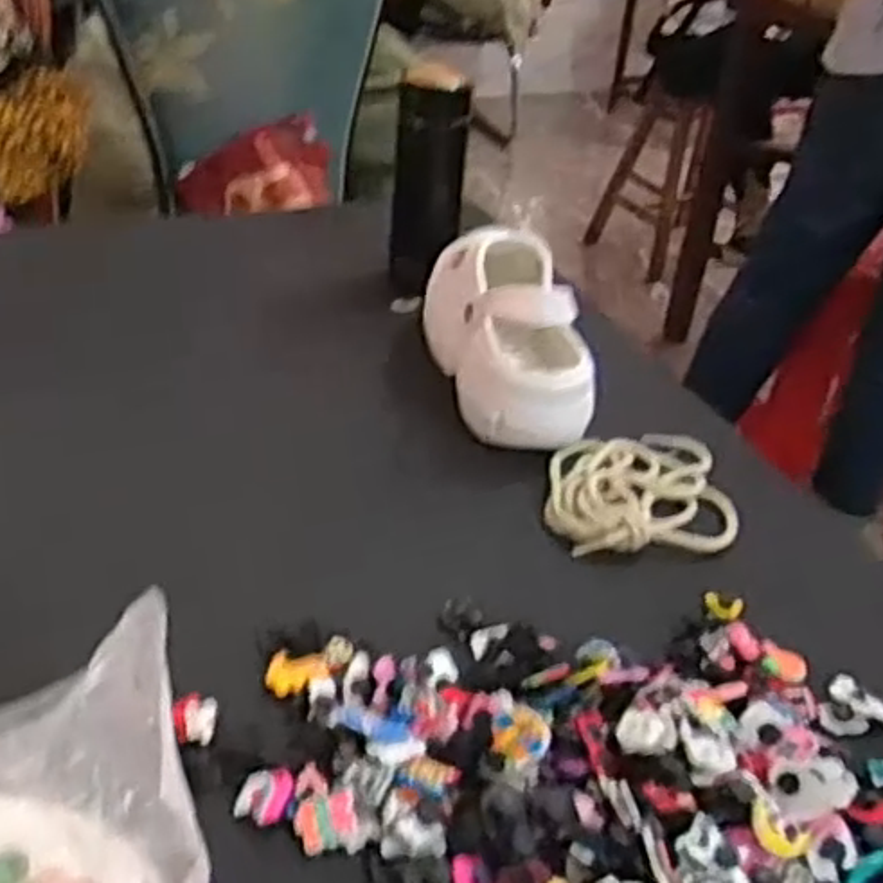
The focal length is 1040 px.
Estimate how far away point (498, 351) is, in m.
0.758
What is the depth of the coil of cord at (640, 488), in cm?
72.0
